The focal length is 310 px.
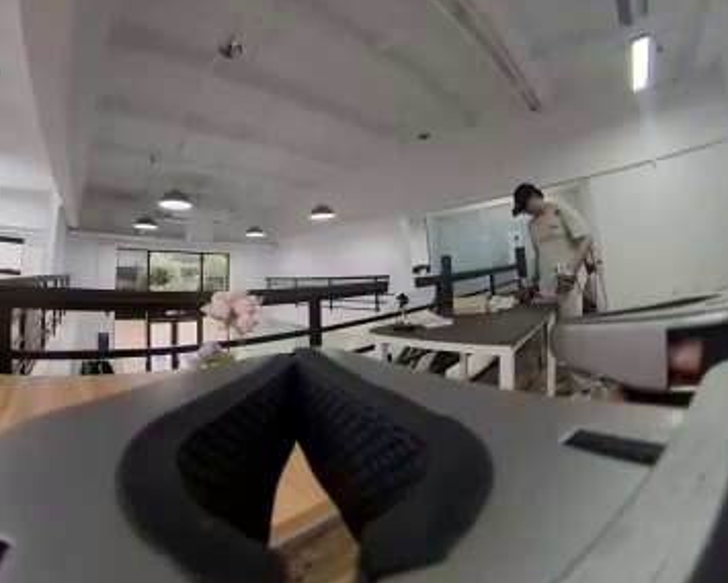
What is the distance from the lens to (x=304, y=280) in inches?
245.34

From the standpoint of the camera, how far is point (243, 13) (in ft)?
6.467

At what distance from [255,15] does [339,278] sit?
5.127 m

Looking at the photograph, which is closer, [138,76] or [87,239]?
[138,76]

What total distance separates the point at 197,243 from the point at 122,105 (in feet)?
9.605

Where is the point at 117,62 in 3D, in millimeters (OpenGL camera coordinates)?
(-2695, 2475, -2087)

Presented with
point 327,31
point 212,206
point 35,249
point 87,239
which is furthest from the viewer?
point 212,206

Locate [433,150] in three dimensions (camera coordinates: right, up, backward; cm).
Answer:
(142.0, 257.6, -556.3)

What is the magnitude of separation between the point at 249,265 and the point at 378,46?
4.503 m

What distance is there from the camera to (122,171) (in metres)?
4.584

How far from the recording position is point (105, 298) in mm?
863

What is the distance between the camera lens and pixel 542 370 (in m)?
3.113

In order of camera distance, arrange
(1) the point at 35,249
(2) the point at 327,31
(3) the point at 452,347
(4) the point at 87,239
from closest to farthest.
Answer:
(3) the point at 452,347 → (2) the point at 327,31 → (1) the point at 35,249 → (4) the point at 87,239

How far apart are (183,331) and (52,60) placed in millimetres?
6559

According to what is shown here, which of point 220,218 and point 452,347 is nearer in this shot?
point 452,347

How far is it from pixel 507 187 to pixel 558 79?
1.900 meters

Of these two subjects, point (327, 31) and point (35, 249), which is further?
point (35, 249)

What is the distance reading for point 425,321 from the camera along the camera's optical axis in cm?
190.0

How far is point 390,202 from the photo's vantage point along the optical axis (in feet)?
20.112

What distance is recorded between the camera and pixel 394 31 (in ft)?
8.487

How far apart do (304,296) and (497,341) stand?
897 mm

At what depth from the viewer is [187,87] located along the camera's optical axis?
288.7cm

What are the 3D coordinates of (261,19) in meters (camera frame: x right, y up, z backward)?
(-0.871, 2.599, -2.112)
